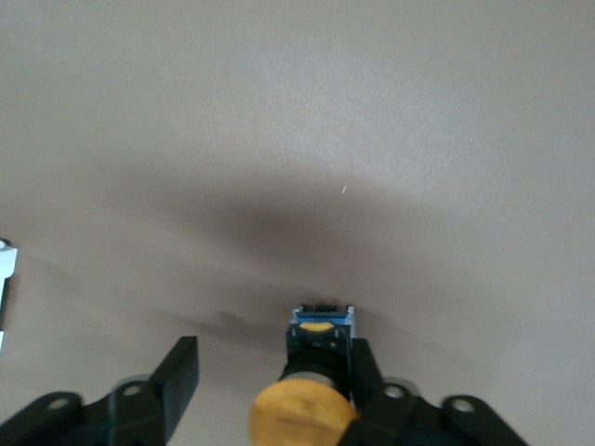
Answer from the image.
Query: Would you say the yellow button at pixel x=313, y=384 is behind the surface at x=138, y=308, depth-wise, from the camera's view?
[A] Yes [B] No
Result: B
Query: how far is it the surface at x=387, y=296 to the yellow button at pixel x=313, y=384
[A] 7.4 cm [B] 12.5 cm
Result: A
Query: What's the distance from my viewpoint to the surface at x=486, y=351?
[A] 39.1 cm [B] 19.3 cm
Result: B
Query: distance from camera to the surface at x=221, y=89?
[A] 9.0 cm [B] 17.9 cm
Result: B
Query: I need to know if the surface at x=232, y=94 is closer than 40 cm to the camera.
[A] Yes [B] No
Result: A
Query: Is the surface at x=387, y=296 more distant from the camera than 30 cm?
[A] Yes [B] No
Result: B
